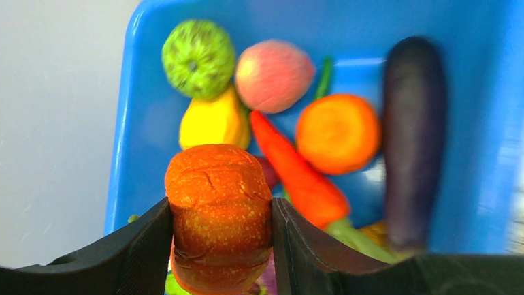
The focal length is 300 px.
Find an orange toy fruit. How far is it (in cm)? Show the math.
Pixel: (338, 132)
Edges: (296, 134), (380, 134)
Span in the image = 380 - 296 = 84 px
Physical span ~ 7.0 cm
Distance from the camera = focal length * physical span / span in the image = 300 * 7.0 / 84 = 25.0 cm
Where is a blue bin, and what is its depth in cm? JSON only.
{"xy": [350, 30], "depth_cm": 24.6}
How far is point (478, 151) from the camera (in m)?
0.150
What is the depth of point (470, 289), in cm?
3.1
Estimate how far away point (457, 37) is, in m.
0.205
